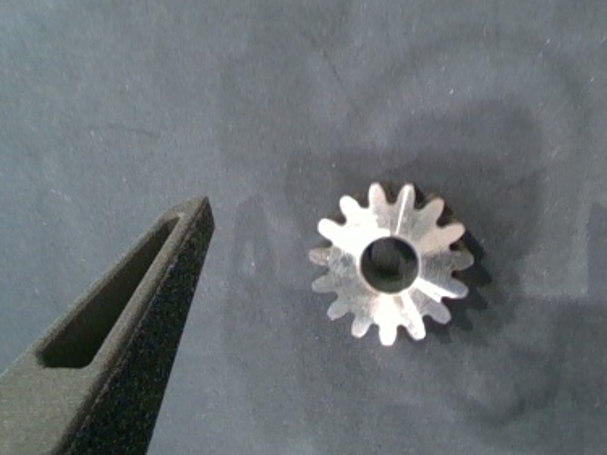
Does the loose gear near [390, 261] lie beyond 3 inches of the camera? Yes.
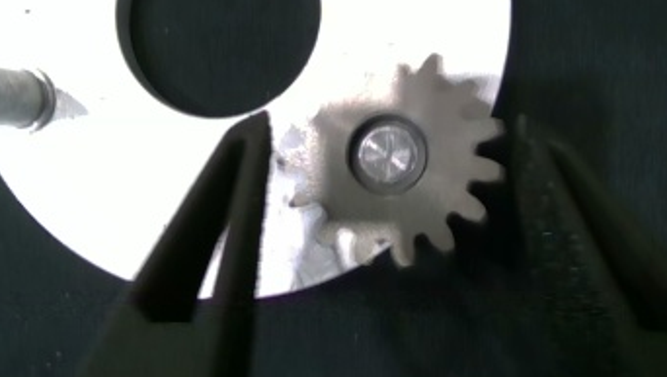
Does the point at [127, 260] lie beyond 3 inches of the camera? Yes.
